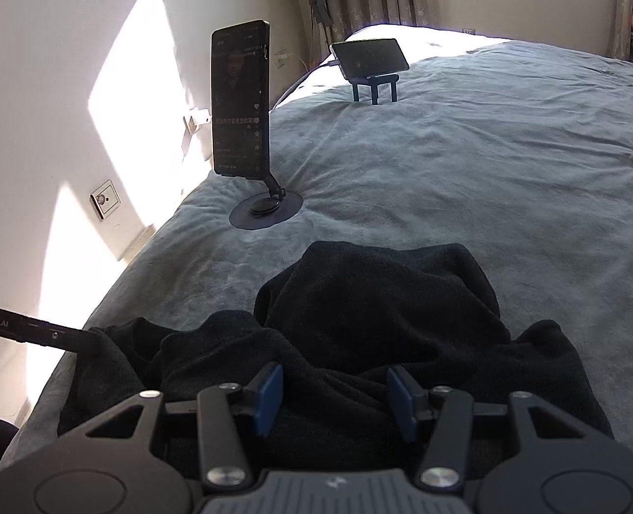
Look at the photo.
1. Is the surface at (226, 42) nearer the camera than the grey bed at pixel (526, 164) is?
Yes.
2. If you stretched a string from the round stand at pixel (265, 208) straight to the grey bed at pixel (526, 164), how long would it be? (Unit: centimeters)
32.2 centimeters.
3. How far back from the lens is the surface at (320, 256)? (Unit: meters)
0.233 meters.
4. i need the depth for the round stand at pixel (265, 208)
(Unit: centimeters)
40.7 centimeters.
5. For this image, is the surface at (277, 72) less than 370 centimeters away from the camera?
Yes.
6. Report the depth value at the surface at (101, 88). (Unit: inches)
33.4 inches.
